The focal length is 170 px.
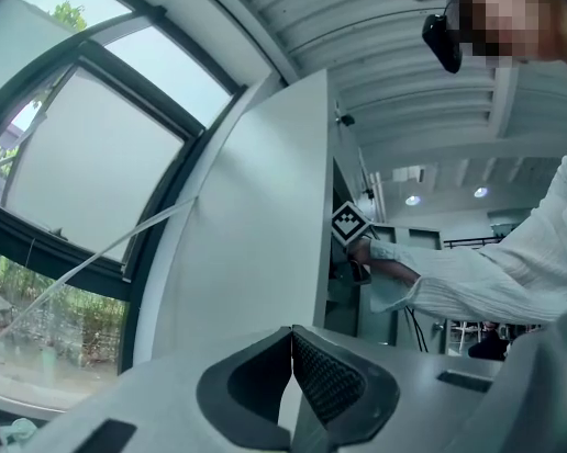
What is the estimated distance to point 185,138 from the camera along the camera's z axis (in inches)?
30.95

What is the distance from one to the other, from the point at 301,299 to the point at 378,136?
7.039ft

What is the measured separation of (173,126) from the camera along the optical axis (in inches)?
28.51

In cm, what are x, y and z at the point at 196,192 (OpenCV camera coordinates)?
(-29.1, -11.8, 52.0)

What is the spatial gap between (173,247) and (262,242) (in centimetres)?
37.6

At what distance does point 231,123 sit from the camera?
719 millimetres

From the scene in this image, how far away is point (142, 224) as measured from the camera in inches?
13.63

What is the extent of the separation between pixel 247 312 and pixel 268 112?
0.571 meters

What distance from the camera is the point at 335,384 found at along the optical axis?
57 millimetres

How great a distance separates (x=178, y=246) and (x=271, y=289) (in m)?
0.362

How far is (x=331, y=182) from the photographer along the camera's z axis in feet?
0.765

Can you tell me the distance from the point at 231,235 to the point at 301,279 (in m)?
0.162

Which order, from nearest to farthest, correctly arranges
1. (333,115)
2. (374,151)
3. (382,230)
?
(333,115) → (382,230) → (374,151)

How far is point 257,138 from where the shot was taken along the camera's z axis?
1.386 ft

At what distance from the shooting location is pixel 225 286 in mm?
229

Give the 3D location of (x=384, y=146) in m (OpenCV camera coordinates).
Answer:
(1.154, -0.955, 1.688)

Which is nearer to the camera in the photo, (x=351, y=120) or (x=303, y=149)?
(x=303, y=149)

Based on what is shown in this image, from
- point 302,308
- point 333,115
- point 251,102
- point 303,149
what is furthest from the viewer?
point 251,102

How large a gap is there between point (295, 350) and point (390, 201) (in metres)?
5.962

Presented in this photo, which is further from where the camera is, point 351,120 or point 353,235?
point 351,120

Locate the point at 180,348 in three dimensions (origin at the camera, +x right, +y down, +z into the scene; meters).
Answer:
(-0.191, 0.219, 0.227)

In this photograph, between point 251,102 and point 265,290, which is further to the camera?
point 251,102

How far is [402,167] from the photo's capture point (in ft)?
5.014
